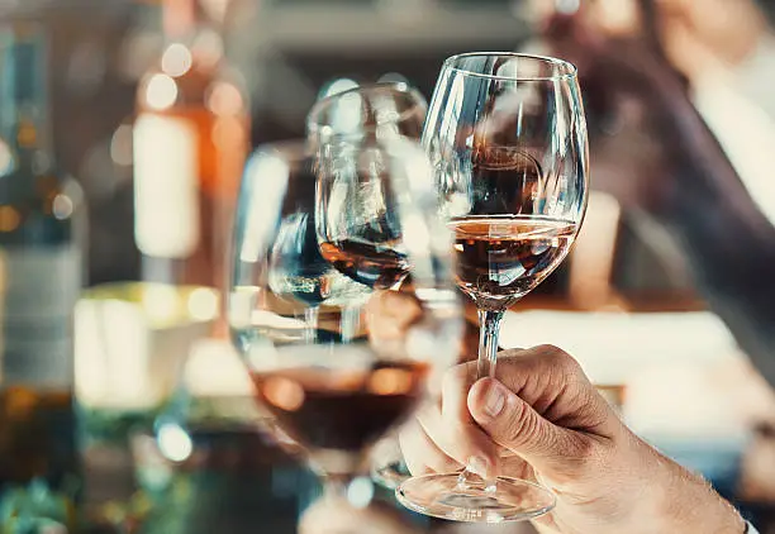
Prompt: What's the distance from my viewpoint to the glass stem near x=485, y=372 in m? Round it.
Response: 0.79

Prompt: Guess how far the rim of wine glass near x=548, y=60 is from the lens. Use m. Round it.
Response: 0.78

Prompt: Roughly how long would you say the wine glass near x=503, y=224 is in m? Round it.
Response: 0.21

